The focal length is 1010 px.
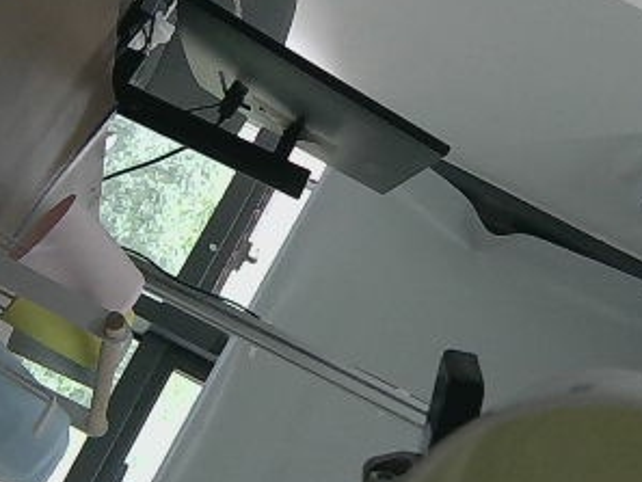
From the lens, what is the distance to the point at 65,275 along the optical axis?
2.293 feet

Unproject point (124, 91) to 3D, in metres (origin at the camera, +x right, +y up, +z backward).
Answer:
(-0.243, 0.185, -1.232)

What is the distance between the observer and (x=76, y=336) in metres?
0.748

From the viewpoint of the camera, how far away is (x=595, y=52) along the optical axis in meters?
2.475

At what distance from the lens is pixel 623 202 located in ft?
9.584

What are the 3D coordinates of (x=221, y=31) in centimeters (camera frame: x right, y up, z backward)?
(-10.2, 21.5, -101.9)

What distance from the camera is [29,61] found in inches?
30.56

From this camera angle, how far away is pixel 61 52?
2.756 ft

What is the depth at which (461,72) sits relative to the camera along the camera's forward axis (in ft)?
9.001

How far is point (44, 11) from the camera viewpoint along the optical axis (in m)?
0.752

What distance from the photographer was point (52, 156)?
0.986m

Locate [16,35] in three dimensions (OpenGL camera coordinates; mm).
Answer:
(-221, 149, -721)
